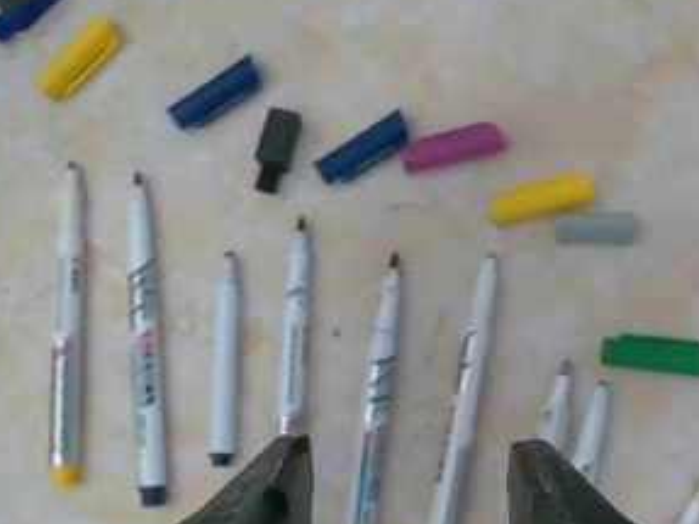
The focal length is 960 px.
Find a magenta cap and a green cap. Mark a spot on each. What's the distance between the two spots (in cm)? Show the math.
Magenta cap: at (478, 140), depth ~ 38.5 cm
Green cap: at (636, 352), depth ~ 36.7 cm
Difference in the image plane ~ 10.4 cm
Depth difference = 38.5 - 36.7 = 1.8 cm
Total distance = sqrt(difference in the image plane**2 + depth difference**2) = sqrt(10.4**2 + 1.8**2) = 10.6 cm
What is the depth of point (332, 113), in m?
0.400
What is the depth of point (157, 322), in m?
0.383
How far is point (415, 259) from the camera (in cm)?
38.6
